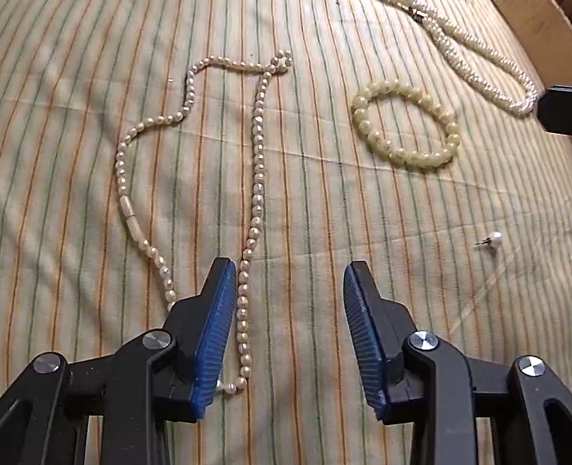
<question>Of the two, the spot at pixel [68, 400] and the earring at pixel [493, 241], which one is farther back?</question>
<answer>the earring at pixel [493, 241]</answer>
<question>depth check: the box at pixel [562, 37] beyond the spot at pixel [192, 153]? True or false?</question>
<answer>true</answer>
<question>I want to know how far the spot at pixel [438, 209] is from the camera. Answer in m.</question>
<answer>0.178 m</answer>
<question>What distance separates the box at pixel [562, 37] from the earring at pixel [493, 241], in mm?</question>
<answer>209 mm</answer>
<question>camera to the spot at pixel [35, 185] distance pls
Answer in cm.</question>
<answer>12.7 cm</answer>
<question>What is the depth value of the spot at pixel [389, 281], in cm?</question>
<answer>16.0 cm</answer>
